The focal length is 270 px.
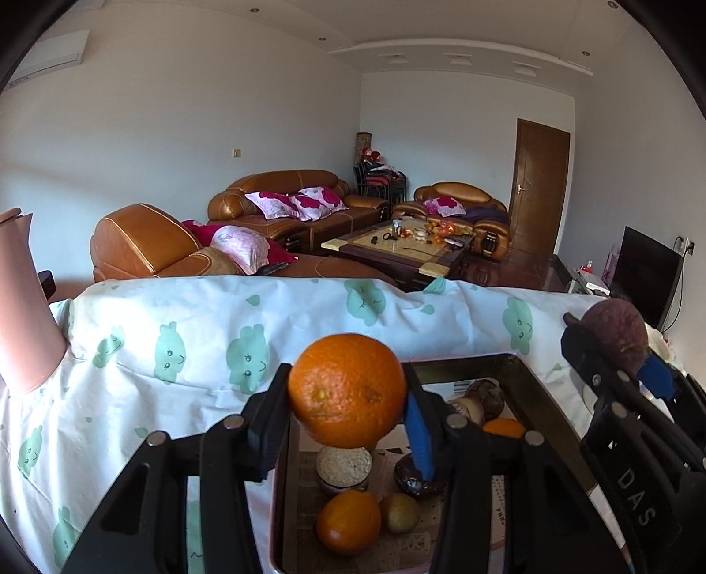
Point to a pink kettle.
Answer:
[22, 305]

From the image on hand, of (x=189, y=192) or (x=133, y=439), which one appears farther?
(x=189, y=192)

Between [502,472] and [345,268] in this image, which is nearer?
[502,472]

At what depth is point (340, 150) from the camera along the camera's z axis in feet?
12.347

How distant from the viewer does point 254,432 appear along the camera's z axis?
7.1cm

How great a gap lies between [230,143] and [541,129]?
4.249 metres

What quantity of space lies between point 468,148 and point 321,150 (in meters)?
2.228

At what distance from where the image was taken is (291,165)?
303.8cm

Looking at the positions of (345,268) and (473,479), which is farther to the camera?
(345,268)

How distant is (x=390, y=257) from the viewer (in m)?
1.510

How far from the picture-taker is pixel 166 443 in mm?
60

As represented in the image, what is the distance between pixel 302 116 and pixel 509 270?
3.247 metres

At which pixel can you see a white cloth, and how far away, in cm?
(199,340), 23.8 cm

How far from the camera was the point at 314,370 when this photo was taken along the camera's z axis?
9.3cm

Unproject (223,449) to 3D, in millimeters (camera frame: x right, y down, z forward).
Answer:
(-34, 41, 62)

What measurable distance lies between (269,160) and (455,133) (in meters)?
2.803

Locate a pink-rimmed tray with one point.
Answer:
(541, 389)

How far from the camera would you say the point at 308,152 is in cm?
319.9

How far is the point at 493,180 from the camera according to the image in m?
3.358

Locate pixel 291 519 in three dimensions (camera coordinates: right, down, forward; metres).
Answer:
(-0.033, 0.134, 0.124)
